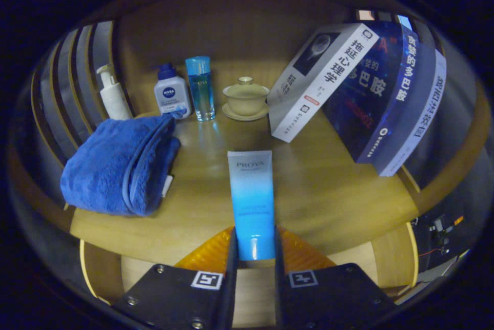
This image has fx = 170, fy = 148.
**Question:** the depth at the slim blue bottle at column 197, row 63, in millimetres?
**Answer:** The depth is 199mm.

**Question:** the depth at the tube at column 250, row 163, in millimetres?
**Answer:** The depth is 135mm.

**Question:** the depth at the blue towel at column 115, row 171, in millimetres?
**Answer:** The depth is 130mm.

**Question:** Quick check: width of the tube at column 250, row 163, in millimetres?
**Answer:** I'd estimate 34mm.

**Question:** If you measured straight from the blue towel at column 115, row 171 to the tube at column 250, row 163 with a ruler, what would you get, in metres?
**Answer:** Somewhere around 0.143m.

